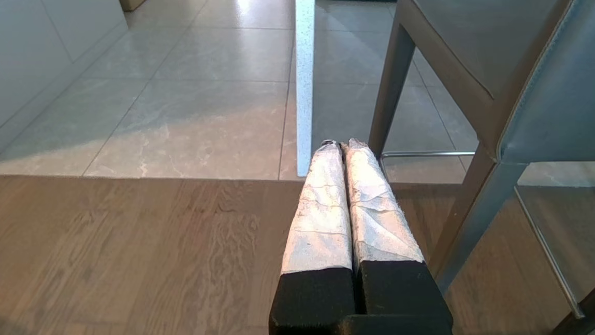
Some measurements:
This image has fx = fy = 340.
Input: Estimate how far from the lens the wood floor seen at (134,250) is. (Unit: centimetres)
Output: around 86.0 centimetres
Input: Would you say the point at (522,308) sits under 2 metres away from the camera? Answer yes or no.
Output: yes
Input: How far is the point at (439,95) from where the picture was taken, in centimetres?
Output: around 140.1 centimetres
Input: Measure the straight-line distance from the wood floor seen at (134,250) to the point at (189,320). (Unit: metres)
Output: around 0.247 metres
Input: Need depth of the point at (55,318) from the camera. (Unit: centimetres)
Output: around 74.1 centimetres
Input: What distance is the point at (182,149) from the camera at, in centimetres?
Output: around 114.4 centimetres
